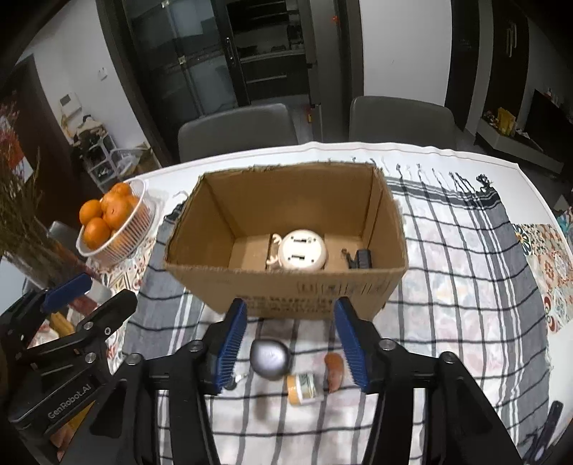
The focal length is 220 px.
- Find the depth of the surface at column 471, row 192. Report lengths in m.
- 0.387 meters, roughly.
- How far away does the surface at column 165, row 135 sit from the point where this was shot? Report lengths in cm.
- The surface at column 165, row 135 sits about 140.0 centimeters away.
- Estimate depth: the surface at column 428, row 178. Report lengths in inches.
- The camera is 16.7 inches from the surface at column 428, row 178.
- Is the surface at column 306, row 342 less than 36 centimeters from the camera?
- Yes
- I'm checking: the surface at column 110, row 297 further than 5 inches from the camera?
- Yes
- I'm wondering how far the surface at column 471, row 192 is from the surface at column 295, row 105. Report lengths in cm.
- About 285.4 centimeters.
